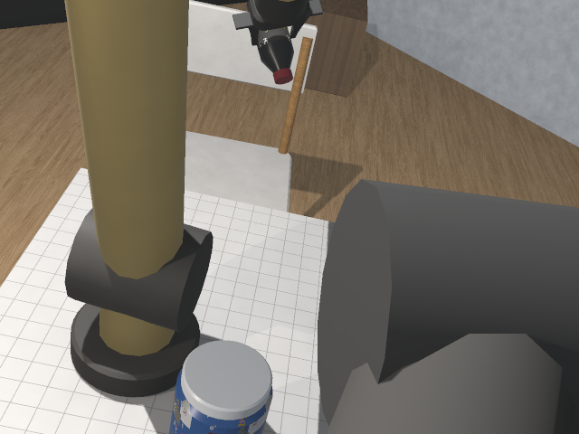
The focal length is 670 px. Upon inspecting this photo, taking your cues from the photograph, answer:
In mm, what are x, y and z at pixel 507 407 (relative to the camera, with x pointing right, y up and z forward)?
(65, -56, 198)

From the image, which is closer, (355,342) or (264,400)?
(355,342)

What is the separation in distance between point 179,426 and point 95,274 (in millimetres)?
162

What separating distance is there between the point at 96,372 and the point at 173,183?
24.9cm

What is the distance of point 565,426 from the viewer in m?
0.214

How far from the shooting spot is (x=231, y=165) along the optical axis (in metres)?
1.880

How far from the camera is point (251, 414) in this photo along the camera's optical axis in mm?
579

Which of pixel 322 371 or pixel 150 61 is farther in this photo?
pixel 150 61

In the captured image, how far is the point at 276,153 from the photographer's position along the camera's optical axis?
1.984 metres

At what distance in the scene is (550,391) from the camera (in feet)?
0.694

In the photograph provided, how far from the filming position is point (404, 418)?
19.7cm

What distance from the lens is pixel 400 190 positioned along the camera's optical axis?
0.241m

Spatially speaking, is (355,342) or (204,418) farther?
(204,418)

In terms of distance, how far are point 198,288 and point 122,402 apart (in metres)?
0.141

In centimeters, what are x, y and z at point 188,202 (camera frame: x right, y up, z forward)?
(-15.0, 2.2, 99.6)

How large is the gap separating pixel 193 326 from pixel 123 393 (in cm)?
10.5

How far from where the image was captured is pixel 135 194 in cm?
53.8

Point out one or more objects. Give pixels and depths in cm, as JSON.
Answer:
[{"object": "jar", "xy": [222, 391], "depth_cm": 57.7}]
